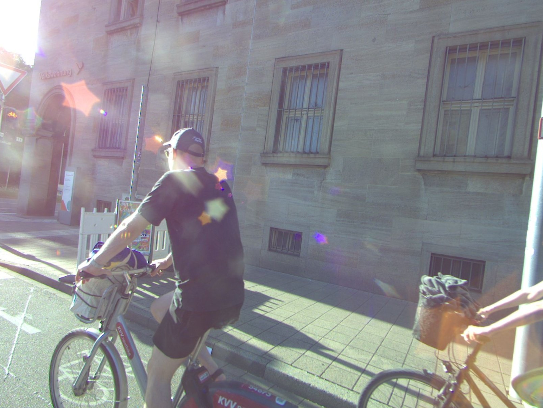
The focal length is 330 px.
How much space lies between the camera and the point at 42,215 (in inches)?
537

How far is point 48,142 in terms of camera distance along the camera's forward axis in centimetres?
1362

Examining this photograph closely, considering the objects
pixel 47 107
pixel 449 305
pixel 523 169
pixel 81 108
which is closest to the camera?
pixel 523 169

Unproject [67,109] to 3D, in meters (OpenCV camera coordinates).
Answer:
(-8.94, -3.95, 14.34)

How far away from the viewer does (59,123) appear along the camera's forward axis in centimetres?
1413

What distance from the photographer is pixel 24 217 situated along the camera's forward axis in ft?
41.8

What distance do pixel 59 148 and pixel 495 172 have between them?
1555cm

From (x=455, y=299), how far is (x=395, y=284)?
0.98 meters

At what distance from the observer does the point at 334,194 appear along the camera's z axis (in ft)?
23.3

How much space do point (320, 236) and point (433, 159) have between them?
2.55m

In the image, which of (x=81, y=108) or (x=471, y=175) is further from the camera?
(x=81, y=108)

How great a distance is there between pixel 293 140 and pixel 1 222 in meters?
10.1

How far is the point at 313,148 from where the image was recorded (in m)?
7.72

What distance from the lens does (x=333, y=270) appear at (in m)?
6.97

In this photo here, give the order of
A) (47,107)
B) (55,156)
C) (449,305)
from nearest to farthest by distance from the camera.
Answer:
(449,305) < (47,107) < (55,156)

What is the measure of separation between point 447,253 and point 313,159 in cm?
308

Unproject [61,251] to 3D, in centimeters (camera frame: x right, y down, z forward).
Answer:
(-474, 103, 731)

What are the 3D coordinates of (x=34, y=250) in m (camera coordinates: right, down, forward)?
(-5.30, 1.00, 7.21)

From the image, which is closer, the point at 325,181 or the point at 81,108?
the point at 325,181

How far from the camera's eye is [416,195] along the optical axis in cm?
636

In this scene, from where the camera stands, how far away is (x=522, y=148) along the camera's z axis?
5.65m

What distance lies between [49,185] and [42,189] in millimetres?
428

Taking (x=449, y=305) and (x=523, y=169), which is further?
(x=449, y=305)
